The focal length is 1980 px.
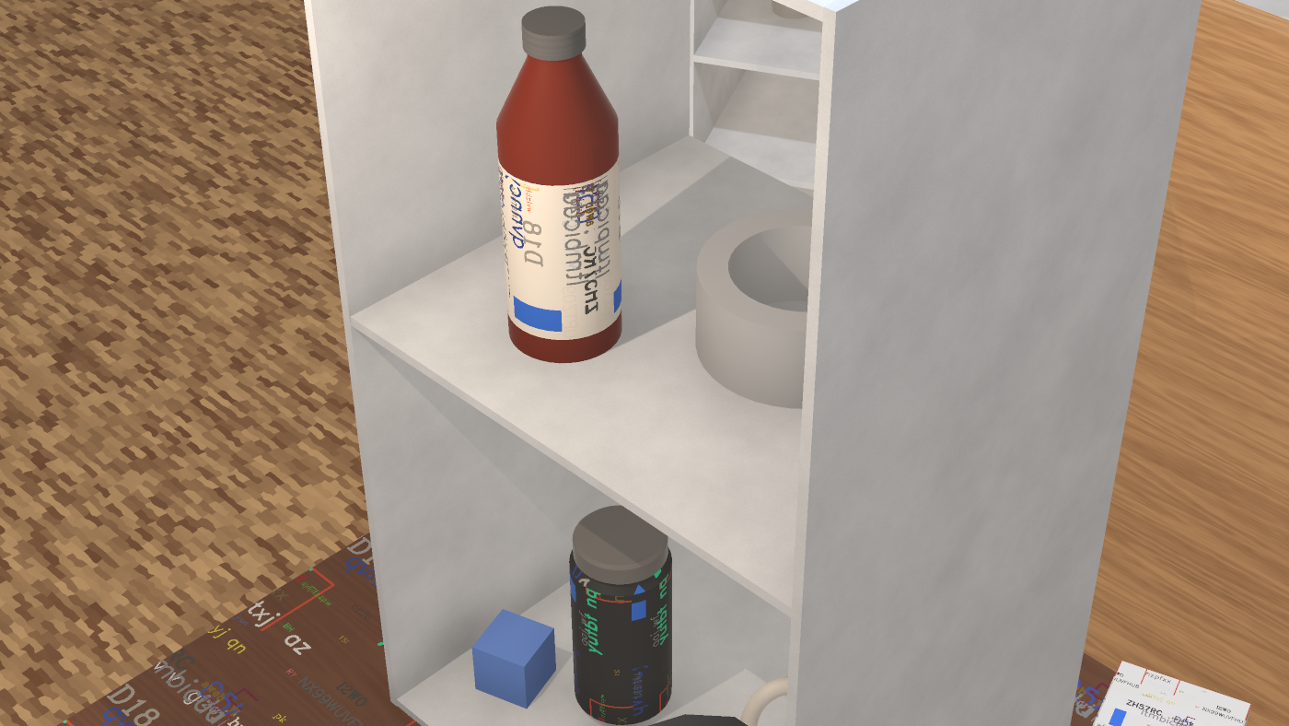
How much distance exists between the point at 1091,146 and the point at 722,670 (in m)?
0.493

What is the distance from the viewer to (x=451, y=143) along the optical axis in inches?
41.26

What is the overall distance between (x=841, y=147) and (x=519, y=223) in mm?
276

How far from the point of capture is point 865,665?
0.940 metres

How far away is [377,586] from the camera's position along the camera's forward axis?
1.173m

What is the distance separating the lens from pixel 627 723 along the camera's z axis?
1202 millimetres

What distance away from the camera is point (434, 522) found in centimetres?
117.9

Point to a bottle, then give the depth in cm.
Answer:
[560,196], 95.4 cm

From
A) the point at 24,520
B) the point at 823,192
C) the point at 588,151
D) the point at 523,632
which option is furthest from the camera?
the point at 24,520

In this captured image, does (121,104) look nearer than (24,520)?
No

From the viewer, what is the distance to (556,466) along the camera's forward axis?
124.4 cm

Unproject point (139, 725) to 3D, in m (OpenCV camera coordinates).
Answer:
(-0.311, 0.223, 1.221)

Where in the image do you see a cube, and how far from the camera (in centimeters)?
(514, 658), 120.5 centimeters

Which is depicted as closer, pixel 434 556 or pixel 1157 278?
pixel 434 556

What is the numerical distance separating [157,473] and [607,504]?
4.190ft

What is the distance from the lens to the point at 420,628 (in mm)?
1215

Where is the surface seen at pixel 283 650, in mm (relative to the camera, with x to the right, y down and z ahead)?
(-232, 184, 1271)

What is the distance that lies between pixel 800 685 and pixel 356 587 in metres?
0.492

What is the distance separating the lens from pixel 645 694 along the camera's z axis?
1191 mm
